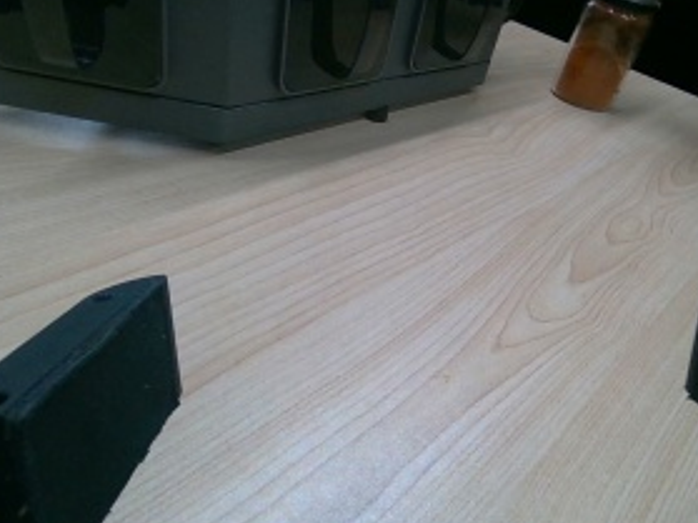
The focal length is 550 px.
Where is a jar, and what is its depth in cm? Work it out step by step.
Position in the image: (601, 46)
Opposite edges: (576, 25), (637, 54)
Span in the image = √((637 − 576)² + (54 − 25)²) = 68 px
True span ≈ 5.9 cm
Depth = focal length × true span / span in the image = 550 × 5.9 / 68 = 47.7 cm
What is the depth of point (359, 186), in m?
0.32
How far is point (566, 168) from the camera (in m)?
0.39
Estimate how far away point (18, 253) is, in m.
0.22
